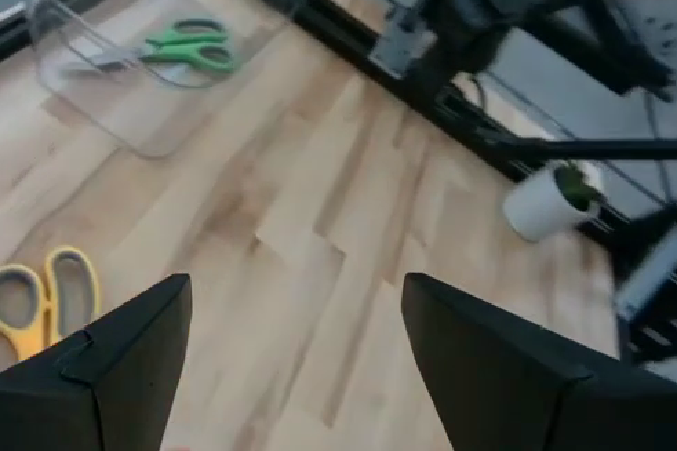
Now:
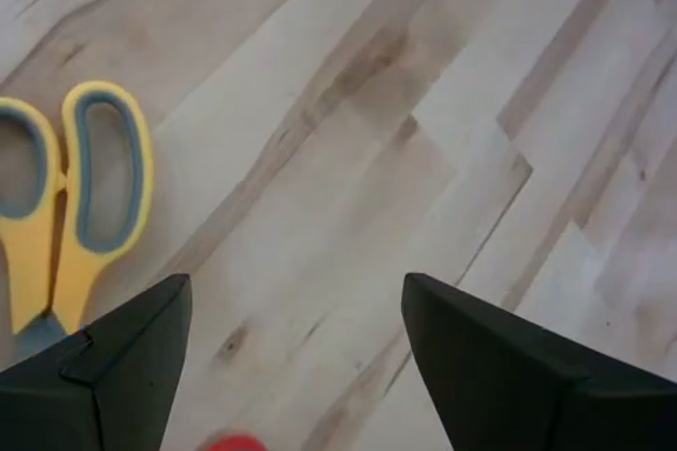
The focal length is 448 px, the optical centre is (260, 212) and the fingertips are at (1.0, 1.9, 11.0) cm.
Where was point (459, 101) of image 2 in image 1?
[284, 222]
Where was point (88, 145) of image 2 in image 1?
[61, 282]
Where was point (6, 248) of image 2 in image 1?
[16, 347]
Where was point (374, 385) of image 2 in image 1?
[270, 409]
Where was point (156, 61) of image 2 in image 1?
[94, 233]
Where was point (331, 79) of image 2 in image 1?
[200, 225]
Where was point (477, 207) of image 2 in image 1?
[314, 281]
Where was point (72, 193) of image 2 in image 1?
[53, 309]
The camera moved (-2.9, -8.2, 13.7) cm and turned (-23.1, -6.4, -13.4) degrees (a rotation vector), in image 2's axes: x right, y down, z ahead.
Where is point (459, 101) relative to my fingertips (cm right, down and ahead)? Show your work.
Same point in image 1: (284, 222)
Lens distortion: small
Corrected for the turn = (284, 222) rotated by (23.1, 6.4, 13.4) degrees = (358, 45)
Disparity in x = 358 - 459 = -101 px
Pixels from centre = 358 - 260 = 98 px
Depth = (focal length × move right - pixels from centre × move ahead) / disparity = (448 × (-2.9) - 98 × 13.7) / (-101) = (-1299.2 - 1342.6) / (-101) = -2641.8 / (-101) = 26.2 cm
Right of the camera = (x - centre x) × depth / focal length = (459 - 260) × 26.2 / 448 = 11.6 cm
Down from the camera = (y - centre y) × depth / focal length = (101 - 212) × 26.2 / 448 = -6.5 cm
From the fingertips = (right, down, depth) - fingertips = (11.6, -6.5, 26.2) - (1.0, 1.9, 11.0) = (10.6, -8.4, 15.2) cm
If I closed now, would that point be between the fingertips? no
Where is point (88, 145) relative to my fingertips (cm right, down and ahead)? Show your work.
Same point in image 1: (61, 282)
Lens distortion: small
Corrected for the turn = (61, 282) rotated by (23.1, 6.4, 13.4) degrees = (123, 58)
Disparity in y = 58 - 145 = -87 px
Pixels from centre = 58 - 212 = -154 px
Depth = (focal length × move down - pixels from centre × move ahead) / disparity = (448 × (-8.2) - (-154) × 13.7) / (-87) = (-3673.6 - (-2109.8)) / (-87) = -1563.8 / (-87) = 18.0 cm
Right of the camera = (x - centre x) × depth / focal length = (88 - 260) × 18.0 / 448 = -6.9 cm
Down from the camera = (y - centre y) × depth / focal length = (145 - 212) × 18.0 / 448 = -2.7 cm
From the fingertips = (right, down, depth) - fingertips = (-6.9, -2.7, 18.0) - (1.0, 1.9, 11.0) = (-7.9, -4.6, 7.0) cm
If I closed now, would that point be between the fingertips? no
